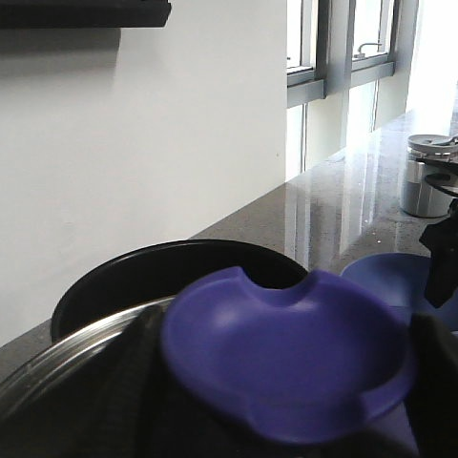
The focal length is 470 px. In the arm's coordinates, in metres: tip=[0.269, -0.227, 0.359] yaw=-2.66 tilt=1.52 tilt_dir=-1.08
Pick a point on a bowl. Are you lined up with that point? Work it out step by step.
Bowl: at (305, 362)
Where the gripper would land, going straight down: (289, 343)
Error right in the image ≈ 0.003 m
Error up in the image ≈ -0.013 m
Image right, in the arm's axes = (cos(yaw), sin(yaw)) = (cos(-2.66), sin(-2.66)) = (-0.886, -0.463)
Image up, in the arm's axes = (-sin(yaw), cos(yaw)) = (0.463, -0.886)
Move = error right × image right + error up × image up = 0.003 × (-0.886, -0.463) + (-0.013) × (0.463, -0.886) = (-0.009, 0.010) m
Goal = tip + move = (0.269, -0.227) + (-0.009, 0.010) = (0.260, -0.217) m
Distance to move = √((-0.009)² + 0.010²) = 0.013 m
Lined up (within 0.02 m)? 0.013 < 0.02, so yes
